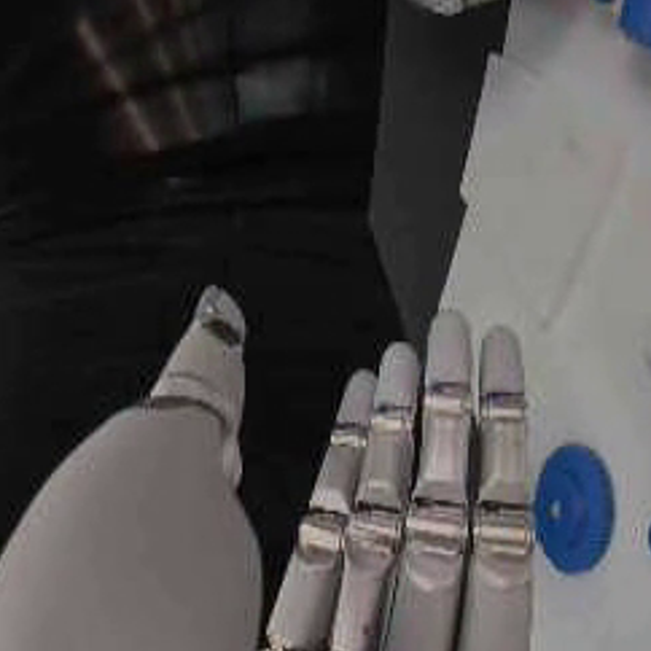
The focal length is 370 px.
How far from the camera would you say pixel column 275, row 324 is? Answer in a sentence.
In this image, the depth of pixel column 275, row 324 is roughly 98.1cm.
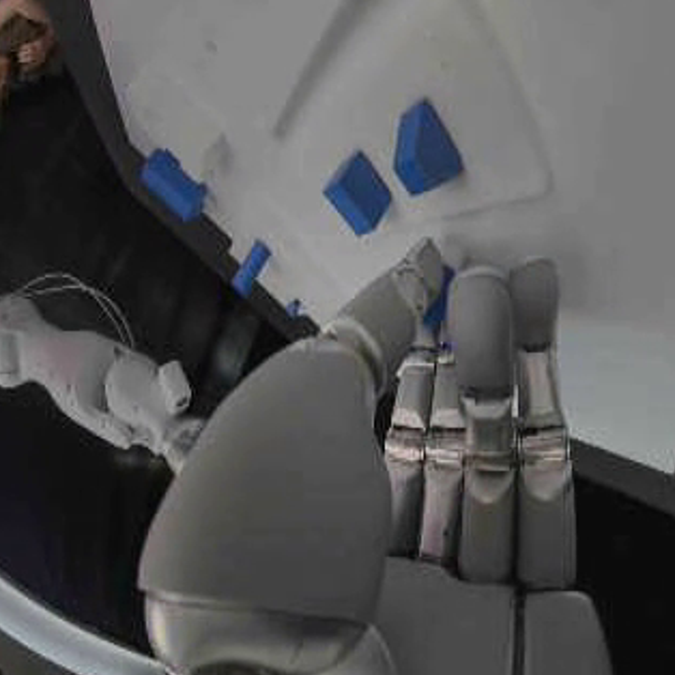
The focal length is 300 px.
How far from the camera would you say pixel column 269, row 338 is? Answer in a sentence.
In this image, the depth of pixel column 269, row 338 is roughly 121.7cm.
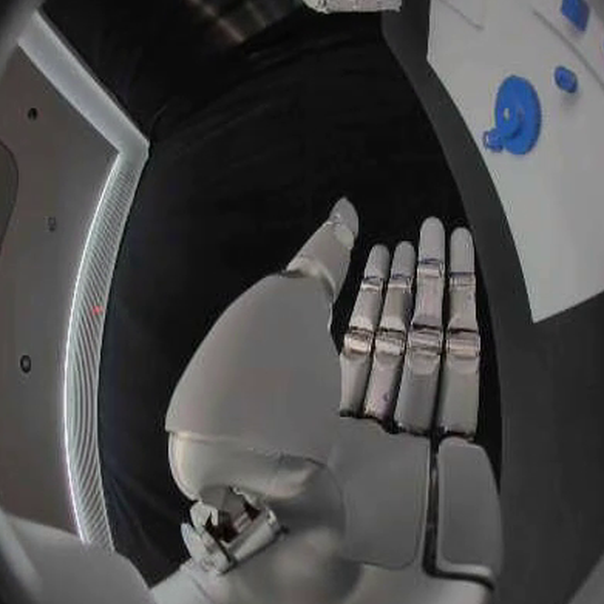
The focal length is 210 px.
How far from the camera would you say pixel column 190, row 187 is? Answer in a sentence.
In this image, the depth of pixel column 190, row 187 is roughly 95.7cm.
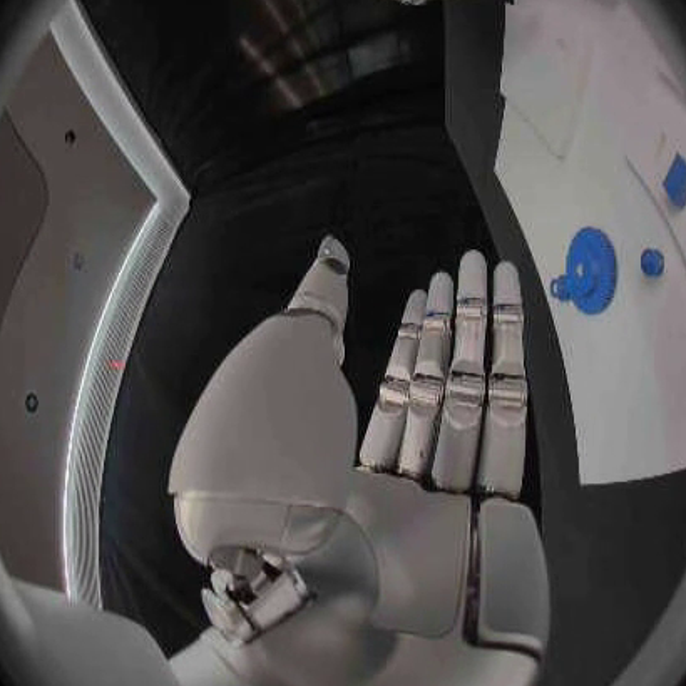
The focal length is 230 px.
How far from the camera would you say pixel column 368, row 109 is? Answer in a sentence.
In this image, the depth of pixel column 368, row 109 is roughly 98.1cm.
